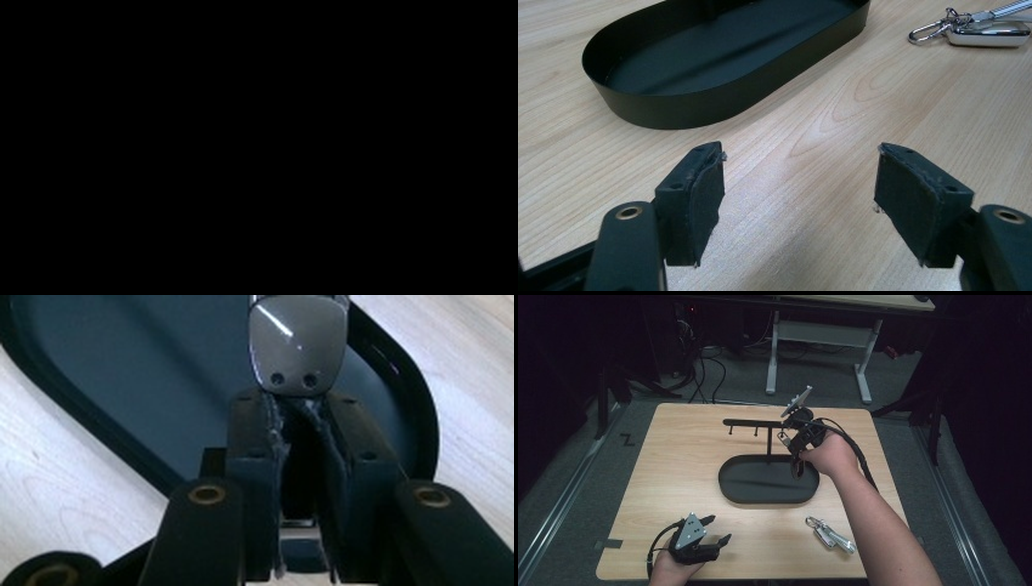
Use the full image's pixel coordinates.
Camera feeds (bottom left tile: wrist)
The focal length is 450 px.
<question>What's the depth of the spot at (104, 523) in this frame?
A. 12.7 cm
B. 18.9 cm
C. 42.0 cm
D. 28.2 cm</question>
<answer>D</answer>
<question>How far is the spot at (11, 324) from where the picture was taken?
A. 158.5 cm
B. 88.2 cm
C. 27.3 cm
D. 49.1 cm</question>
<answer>C</answer>
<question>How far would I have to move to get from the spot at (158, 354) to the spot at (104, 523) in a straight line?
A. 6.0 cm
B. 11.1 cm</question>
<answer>B</answer>
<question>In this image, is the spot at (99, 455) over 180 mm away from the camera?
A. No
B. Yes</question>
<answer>B</answer>
